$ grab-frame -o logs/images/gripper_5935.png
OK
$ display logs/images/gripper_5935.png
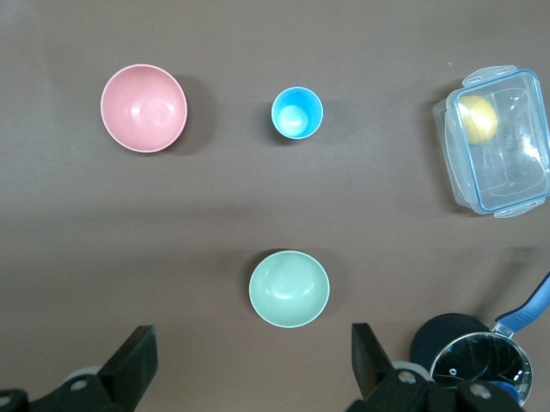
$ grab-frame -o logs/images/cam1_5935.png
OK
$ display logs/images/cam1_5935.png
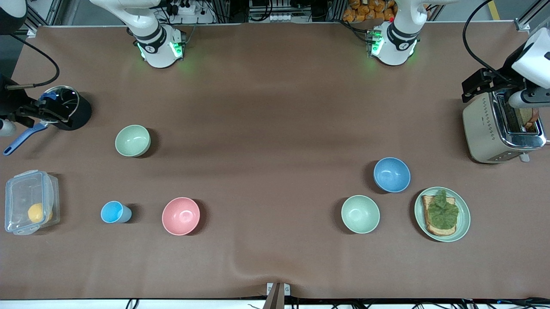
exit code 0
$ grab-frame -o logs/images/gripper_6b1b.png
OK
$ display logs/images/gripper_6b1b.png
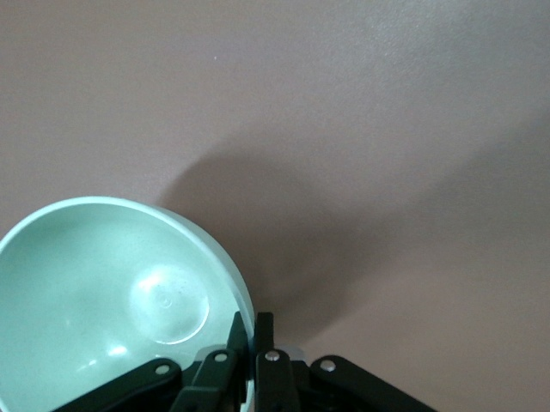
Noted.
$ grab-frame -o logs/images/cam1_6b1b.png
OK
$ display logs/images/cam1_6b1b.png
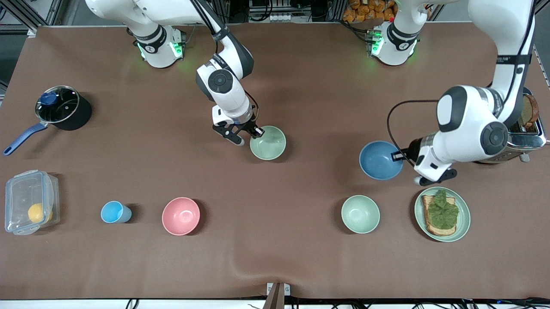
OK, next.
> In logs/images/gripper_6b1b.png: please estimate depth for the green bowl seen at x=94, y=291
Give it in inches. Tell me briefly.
About 7.4 inches.
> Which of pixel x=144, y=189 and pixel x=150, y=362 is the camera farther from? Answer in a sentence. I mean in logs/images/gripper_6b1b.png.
I think pixel x=144, y=189.
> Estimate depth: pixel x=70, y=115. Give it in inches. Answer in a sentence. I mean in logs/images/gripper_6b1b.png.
Its depth is about 8.4 inches.
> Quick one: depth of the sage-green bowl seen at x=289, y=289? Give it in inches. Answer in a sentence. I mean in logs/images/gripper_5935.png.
It's 23.8 inches away.
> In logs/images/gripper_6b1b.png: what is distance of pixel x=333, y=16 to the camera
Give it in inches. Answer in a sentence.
It's 7.2 inches away.
